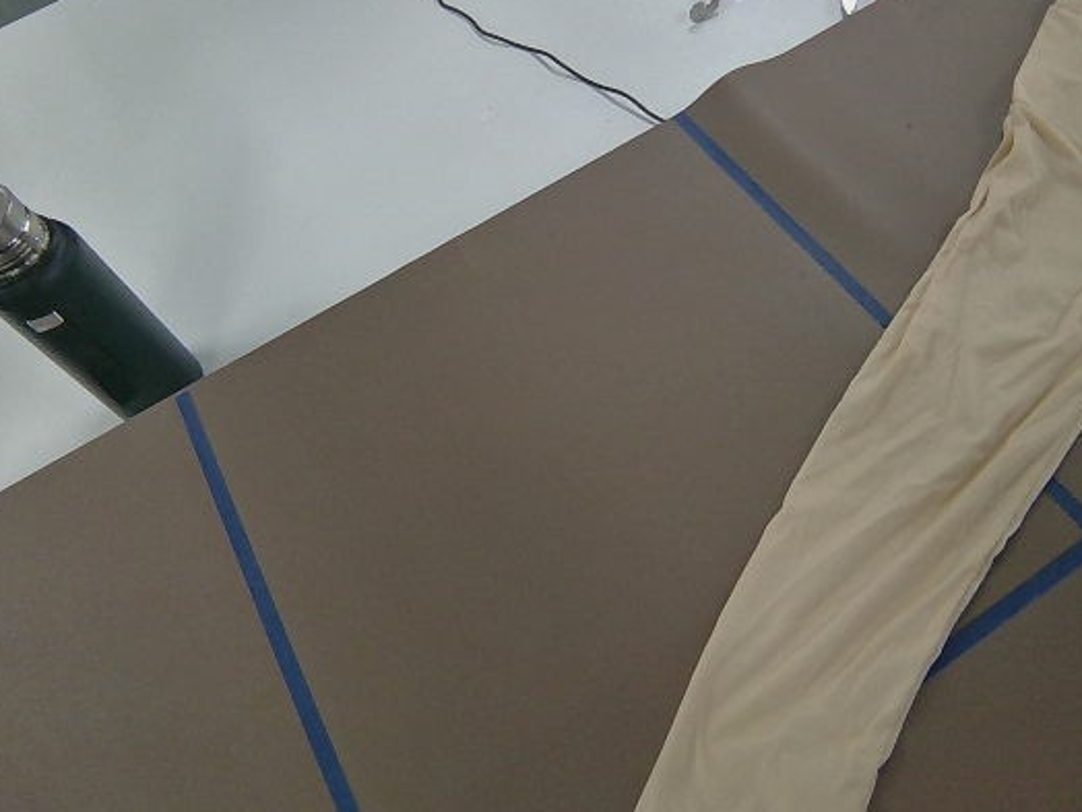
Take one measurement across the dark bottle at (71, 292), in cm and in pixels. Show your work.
Real size ≈ 6.9 cm
Edges: (26, 338), (103, 260)
Size in pixels = √((103 - 26)² + (338 - 260)²) = 110 px
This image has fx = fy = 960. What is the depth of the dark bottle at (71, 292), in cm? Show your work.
Distance = focal length · real size / size in pixels = 960 · 6.9 / 110 = 60.2 cm
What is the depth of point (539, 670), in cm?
51.1
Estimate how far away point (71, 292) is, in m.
0.625
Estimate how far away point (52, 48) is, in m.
1.052
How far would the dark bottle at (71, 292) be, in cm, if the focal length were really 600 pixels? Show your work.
Distance = focal length · real size / size in pixels = 600 · 6.9 / 110 = 37.6 cm
